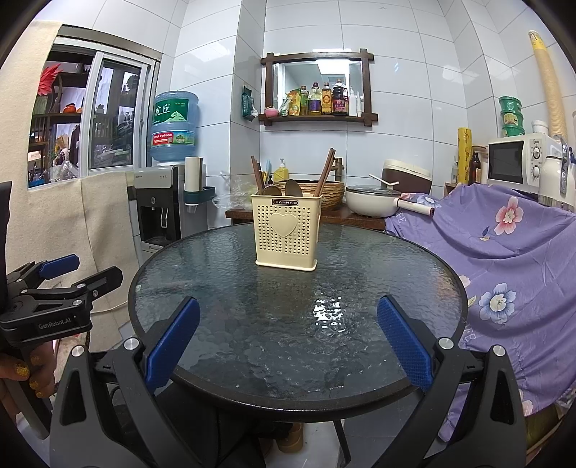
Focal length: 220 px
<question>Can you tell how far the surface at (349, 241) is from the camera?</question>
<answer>About 26.4 inches.</answer>
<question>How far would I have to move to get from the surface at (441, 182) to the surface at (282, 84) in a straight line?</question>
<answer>About 50.0 inches.</answer>
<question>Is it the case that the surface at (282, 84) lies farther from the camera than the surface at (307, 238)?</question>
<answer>Yes.</answer>
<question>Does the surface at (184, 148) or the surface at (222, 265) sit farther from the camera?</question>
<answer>The surface at (184, 148).</answer>
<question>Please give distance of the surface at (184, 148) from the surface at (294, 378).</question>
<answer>About 45.4 inches.</answer>
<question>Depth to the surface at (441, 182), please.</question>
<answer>About 46.4 inches.</answer>
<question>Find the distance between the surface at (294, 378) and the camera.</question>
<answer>About 8.1 inches.</answer>
